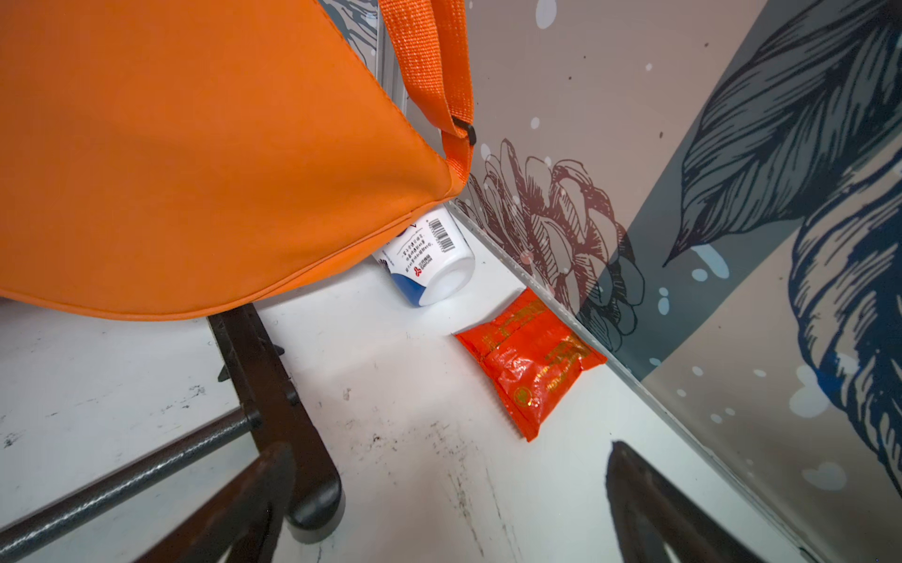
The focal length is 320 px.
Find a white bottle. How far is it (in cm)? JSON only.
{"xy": [427, 259], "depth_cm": 23.6}
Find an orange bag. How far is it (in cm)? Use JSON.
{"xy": [214, 161], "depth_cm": 12.8}
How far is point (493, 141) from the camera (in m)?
0.376
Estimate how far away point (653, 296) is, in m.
0.280
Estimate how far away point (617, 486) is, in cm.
8.9
